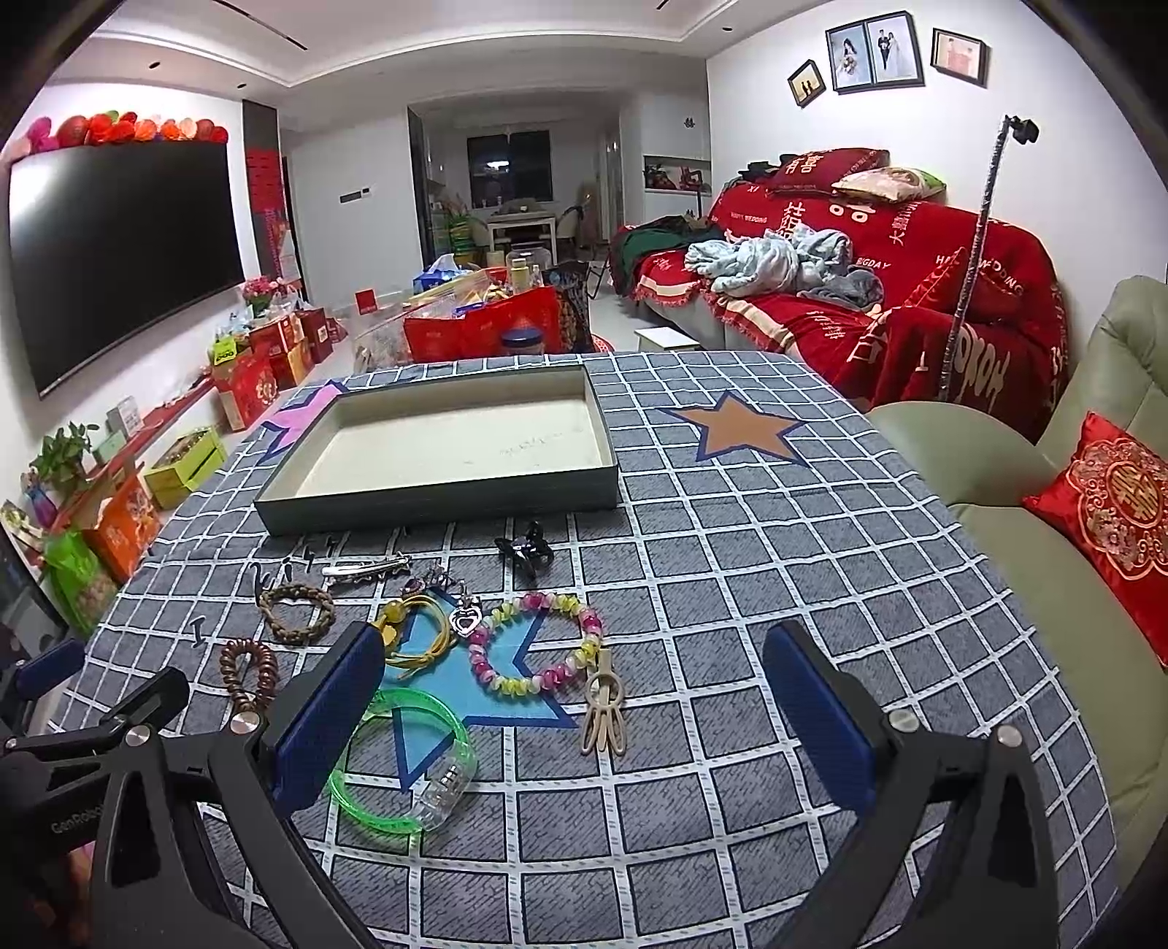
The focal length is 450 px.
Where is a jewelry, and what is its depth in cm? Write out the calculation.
Pixel: (509, 611)
Edge pixels: (470, 655), (602, 630)
Size in the image = √((602 − 470)² + (655 − 630)²) = 134 px
True size ≈ 7.2 cm
Depth = focal length × true size ÷ size in the image = 450 × 7.2 ÷ 134 = 24.2 cm
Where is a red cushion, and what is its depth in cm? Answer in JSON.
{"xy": [812, 172], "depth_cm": 145.3}
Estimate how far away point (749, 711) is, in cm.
19.0
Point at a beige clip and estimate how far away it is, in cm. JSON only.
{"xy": [602, 726], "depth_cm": 19.1}
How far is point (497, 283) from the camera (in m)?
1.189
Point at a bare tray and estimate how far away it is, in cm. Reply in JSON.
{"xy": [476, 446], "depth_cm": 40.2}
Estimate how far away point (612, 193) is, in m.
4.652
